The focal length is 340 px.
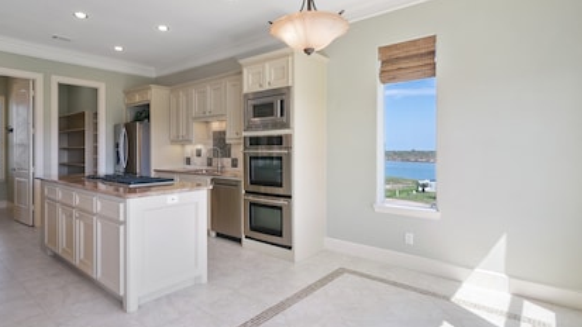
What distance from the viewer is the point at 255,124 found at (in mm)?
3994

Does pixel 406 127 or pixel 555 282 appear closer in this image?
pixel 555 282

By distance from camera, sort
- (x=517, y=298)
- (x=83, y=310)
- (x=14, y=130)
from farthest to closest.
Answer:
1. (x=14, y=130)
2. (x=517, y=298)
3. (x=83, y=310)

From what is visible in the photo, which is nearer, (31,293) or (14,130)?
(31,293)

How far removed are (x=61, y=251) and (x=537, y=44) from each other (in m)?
4.61

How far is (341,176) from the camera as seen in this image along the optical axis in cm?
398

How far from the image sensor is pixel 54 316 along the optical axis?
2314 mm

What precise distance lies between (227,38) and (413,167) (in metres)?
2.98

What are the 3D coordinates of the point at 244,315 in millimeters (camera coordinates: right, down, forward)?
(-355, 1105, 2458)

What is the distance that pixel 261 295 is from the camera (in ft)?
9.24

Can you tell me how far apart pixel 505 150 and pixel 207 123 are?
4.07 metres

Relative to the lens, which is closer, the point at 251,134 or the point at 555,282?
the point at 555,282

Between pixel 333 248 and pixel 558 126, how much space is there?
2.38 meters

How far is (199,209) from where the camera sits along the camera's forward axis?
294 centimetres

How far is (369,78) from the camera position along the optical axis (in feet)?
12.2

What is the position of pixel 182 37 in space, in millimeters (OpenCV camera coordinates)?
(-1531, -1752, 4574)

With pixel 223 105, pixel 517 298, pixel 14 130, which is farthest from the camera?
pixel 14 130

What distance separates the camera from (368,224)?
3.79 meters

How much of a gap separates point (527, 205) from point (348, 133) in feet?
5.68

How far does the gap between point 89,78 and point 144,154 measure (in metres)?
1.60

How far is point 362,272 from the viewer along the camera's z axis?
3.39 m

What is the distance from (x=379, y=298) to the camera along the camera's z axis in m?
2.84

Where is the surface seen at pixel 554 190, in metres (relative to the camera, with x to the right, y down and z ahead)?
(2.02, 0.21, 2.82)
